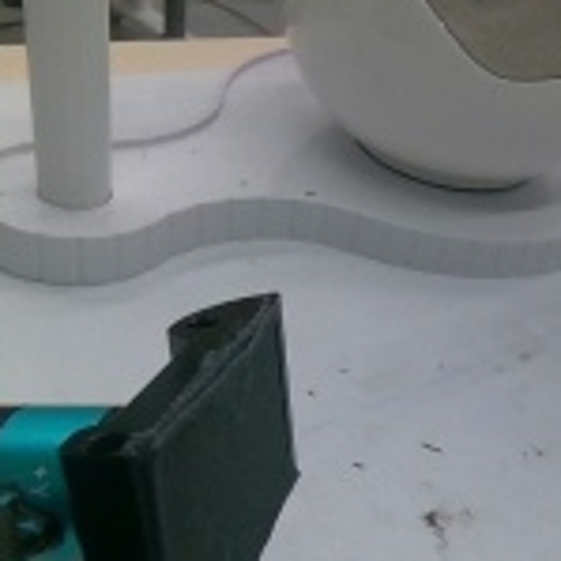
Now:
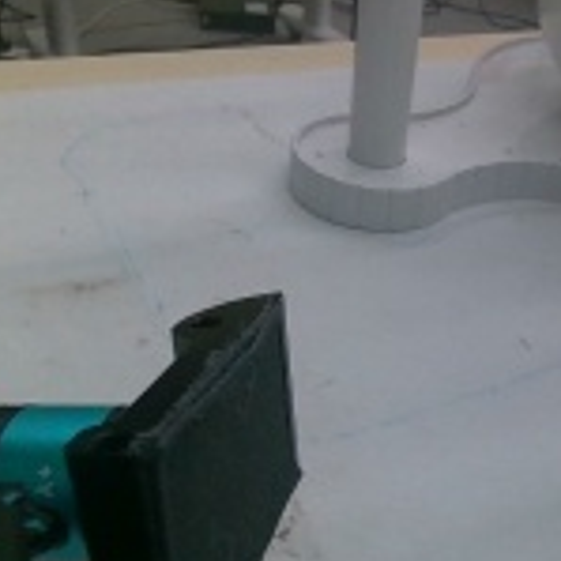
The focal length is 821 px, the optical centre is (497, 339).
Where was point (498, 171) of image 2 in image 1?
[230, 207]
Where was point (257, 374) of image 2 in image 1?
on the gripper
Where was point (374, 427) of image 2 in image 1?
hidden
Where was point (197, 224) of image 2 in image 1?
out of view
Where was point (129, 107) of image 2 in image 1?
out of view
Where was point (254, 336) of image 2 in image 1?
on the gripper
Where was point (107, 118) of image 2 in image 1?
out of view
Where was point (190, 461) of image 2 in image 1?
on the gripper
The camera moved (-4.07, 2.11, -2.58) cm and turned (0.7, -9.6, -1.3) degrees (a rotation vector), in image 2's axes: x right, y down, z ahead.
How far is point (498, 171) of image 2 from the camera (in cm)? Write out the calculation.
In image 1: (230, 207)
Lens distortion: small
Corrected for the turn = (230, 207) rotated by (-0.7, 9.6, 1.3) degrees = (379, 218)
Shift in x = 379 − 498 = -119 px
Pixels from centre = 379 − 497 = -118 px
Depth = (focal length × move right − pixels from centre × move ahead) ÷ shift = (821 × (-4.07) − (-118) × (-2.58)) ÷ (-119) = (-3341.47 − 304.44) ÷ (-119) = -3645.91 ÷ (-119) = 30.6 cm
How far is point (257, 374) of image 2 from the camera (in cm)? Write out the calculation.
In image 1: it moves with the camera, so can't triangulate
Estimated depth ≈ 9.1 cm
